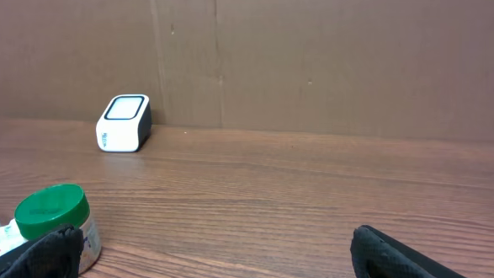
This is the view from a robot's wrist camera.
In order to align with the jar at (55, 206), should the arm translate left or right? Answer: left
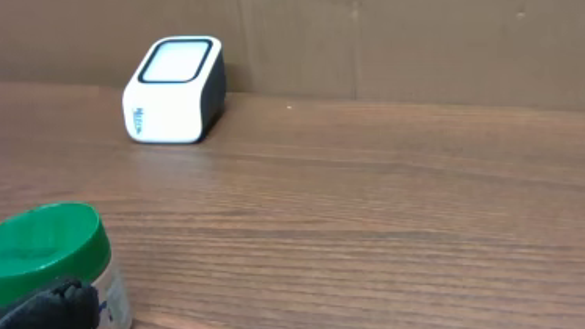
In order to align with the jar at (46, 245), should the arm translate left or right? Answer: left
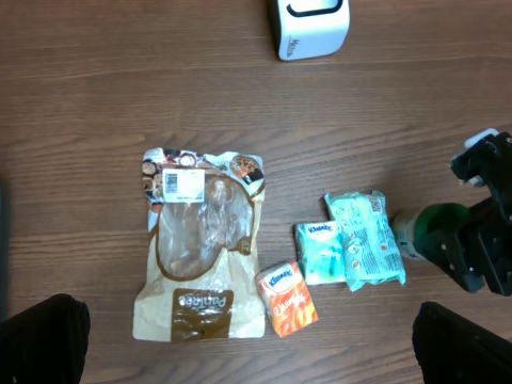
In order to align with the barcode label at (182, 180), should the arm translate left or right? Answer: left
